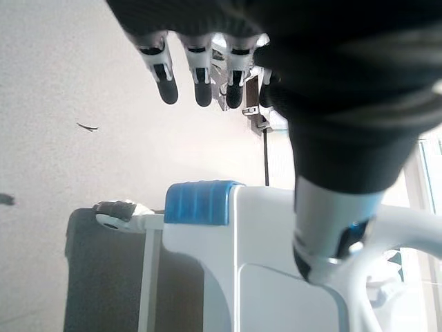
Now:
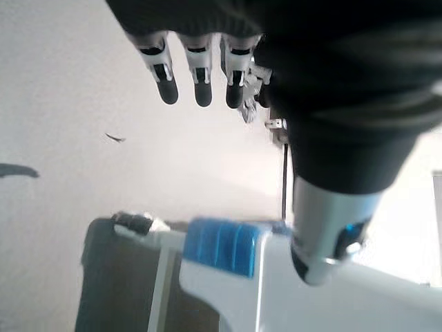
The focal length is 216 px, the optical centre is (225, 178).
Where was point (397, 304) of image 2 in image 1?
hidden
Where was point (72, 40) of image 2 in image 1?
[33, 30]
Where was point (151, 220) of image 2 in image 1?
[133, 205]
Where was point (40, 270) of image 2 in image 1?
[21, 263]
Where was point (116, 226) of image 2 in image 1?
[98, 215]
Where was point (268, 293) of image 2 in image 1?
[245, 236]
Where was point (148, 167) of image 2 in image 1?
[126, 156]
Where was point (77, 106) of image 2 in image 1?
[43, 96]
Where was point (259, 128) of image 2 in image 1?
[237, 116]
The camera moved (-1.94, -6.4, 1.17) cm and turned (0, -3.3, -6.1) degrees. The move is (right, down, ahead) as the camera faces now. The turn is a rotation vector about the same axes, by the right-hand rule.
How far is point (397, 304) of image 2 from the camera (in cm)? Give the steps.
Match in image 1: hidden, so can't triangulate
Depth ≈ 22.2 cm
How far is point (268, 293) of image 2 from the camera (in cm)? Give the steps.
Match in image 1: (245, 236)
Lens distortion: small
Without the rotation = (245, 236) rotated by (0, 3.3, 6.1) degrees = (251, 239)
Disparity in y = 239 - 293 = -54 px
Pixels from centre = 239 - 178 = 61 px
Depth = (focal length * move down - pixels from centre * move ahead) / disparity = (216 * (-6.4) - 61 * 1.17) / (-54) = (-1382.4 - 71.37) / (-54) = -1453.77 / (-54) = 26.9 cm
